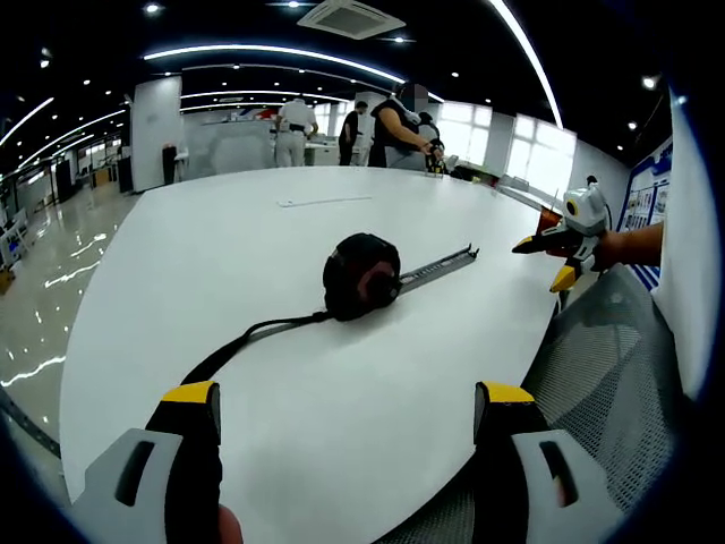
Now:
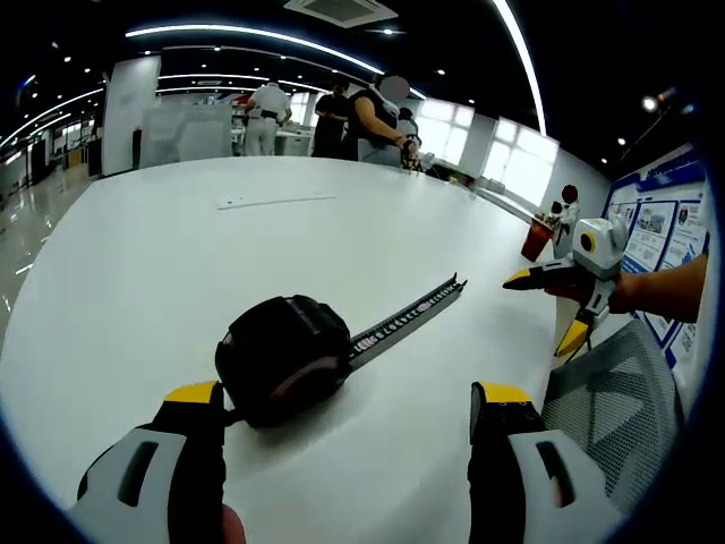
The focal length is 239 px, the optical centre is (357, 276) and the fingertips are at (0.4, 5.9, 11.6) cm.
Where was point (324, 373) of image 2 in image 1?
[386, 279]
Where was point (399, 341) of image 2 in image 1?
[429, 282]
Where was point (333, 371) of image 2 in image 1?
[390, 279]
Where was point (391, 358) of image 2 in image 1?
[424, 291]
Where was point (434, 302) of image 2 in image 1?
[453, 261]
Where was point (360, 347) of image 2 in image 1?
[404, 281]
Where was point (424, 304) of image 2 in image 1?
[446, 261]
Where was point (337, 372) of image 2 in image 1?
[392, 282]
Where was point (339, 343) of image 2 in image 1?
[395, 257]
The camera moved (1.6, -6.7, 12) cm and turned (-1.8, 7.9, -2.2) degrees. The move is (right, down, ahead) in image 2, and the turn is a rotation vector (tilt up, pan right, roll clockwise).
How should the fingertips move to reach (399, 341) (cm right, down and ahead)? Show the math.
Match in image 1: (429, 282)
Lens distortion: small
With the camera's turn undone = (429, 282) rotated by (1.8, -7.9, 2.2) degrees = (394, 276)
Parallax in y = 276 − 341 = -65 px
Pixels from centre = 276 − 276 = 0 px
Depth = (focal length × move down − pixels from centre × move ahead) ÷ parallax = (239 × (-6.7) − 0 × 12) ÷ (-65) = (-1601.3 − 0) ÷ (-65) = -1601.3 ÷ (-65) = 24.6 cm
Right of the camera ≈ 4.5 cm
Down from the camera ≈ 7.0 cm
From the fingertips = (right, down, depth) − fingertips = (4.5, 7.0, 24.6) − (0.4, 5.9, 11.6) = (4.1, 1.1, 13.0) cm
Would the fingertips close on that exact spot? no
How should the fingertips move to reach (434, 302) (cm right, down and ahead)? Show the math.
Match in image 1: (453, 261)
Lens distortion: small
With the camera's turn undone = (453, 261) rotated by (1.8, -7.9, 2.2) degrees = (417, 257)
Parallax in y = 257 − 302 = -45 px
Pixels from centre = 257 − 276 = -19 px
Depth = (focal length × move down − pixels from centre × move ahead) ÷ parallax = (239 × (-6.7) − (-19) × 12) ÷ (-45) = (-1601.3 − (-228)) ÷ (-45) = -1373.3 ÷ (-45) = 30.5 cm
Right of the camera ≈ 10.2 cm
Down from the camera ≈ 3.4 cm
From the fingertips = (right, down, depth) − fingertips = (10.2, 3.4, 30.5) − (0.4, 5.9, 11.6) = (9.8, -2.5, 18.9) cm
Would the fingertips close on that exact spot? no
